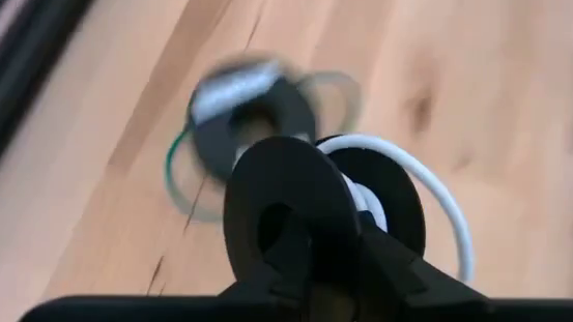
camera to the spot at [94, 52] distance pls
20.5 cm
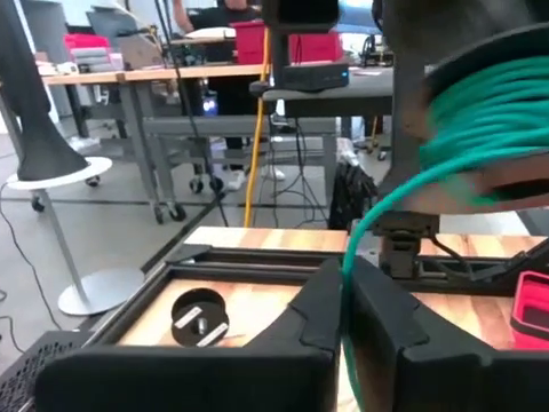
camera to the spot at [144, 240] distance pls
243.1 cm
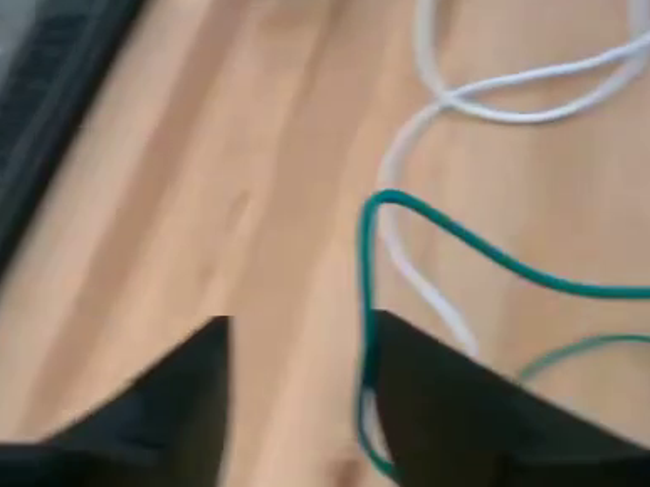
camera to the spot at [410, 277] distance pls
26.8 cm
